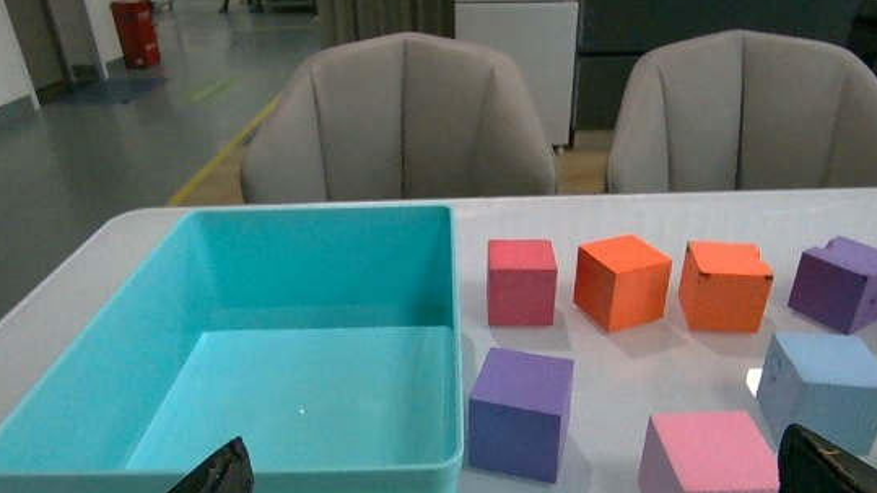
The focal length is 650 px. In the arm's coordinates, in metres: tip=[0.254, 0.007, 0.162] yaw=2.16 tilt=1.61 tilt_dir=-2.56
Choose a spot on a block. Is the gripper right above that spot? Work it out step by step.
Block: pixel (706, 480)
Going straight down, the gripper lands: below the image
Error right in the image ≈ 0.138 m
Error up in the image ≈ 0.175 m
Image right, in the arm's axes = (cos(yaw), sin(yaw)) = (cos(2.16), sin(2.16)) = (-0.556, 0.831)
Image up, in the arm's axes = (-sin(yaw), cos(yaw)) = (-0.831, -0.556)
Move = error right · image right + error up · image up = 0.138 · (-0.556, 0.831) + 0.175 · (-0.831, -0.556) = (-0.222, 0.017) m
Target = tip + move = (0.254, 0.007) + (-0.222, 0.017) = (0.032, 0.024) m
Length of the move = √((-0.222)² + 0.017²) = 0.223 m
Lined up (within 0.02 m)? 0.223 ≥ 0.02, so no
